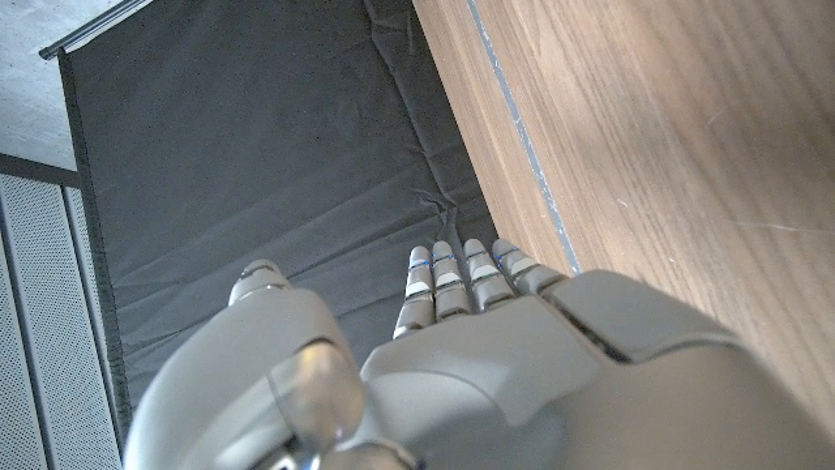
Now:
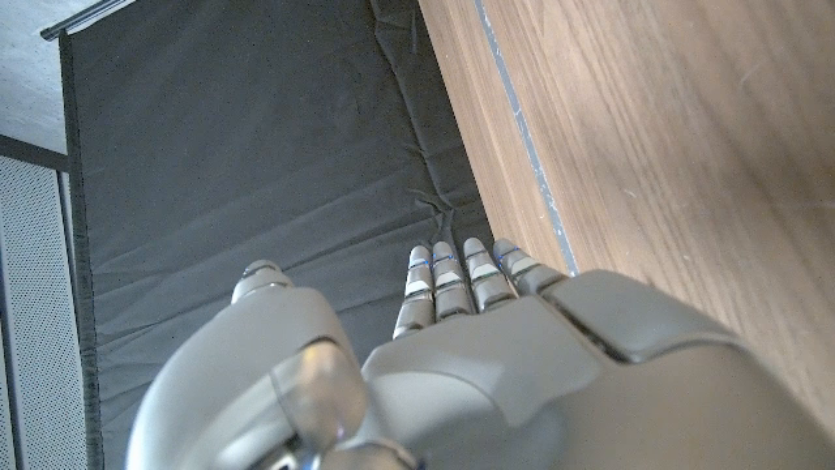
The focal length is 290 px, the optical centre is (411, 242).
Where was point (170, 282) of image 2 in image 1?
[188, 291]
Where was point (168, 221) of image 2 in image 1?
[182, 232]
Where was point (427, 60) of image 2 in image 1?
[424, 61]
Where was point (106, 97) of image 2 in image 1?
[111, 113]
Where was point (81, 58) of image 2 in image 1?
[82, 74]
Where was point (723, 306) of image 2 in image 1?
[702, 301]
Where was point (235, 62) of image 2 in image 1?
[236, 71]
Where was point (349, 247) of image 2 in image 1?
[358, 248]
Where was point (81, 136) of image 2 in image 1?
[89, 154]
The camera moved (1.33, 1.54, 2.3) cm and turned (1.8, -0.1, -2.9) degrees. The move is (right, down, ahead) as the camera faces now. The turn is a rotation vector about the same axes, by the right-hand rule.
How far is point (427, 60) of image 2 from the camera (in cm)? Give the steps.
In image 1: (424, 61)
Lens distortion: small, but non-square pixels can throw off triangulation
Estimated depth ≈ 58.7 cm
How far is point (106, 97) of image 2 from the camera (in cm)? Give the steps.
In image 1: (111, 113)
Lens distortion: small, but non-square pixels can throw off triangulation
Estimated depth ≈ 67.9 cm
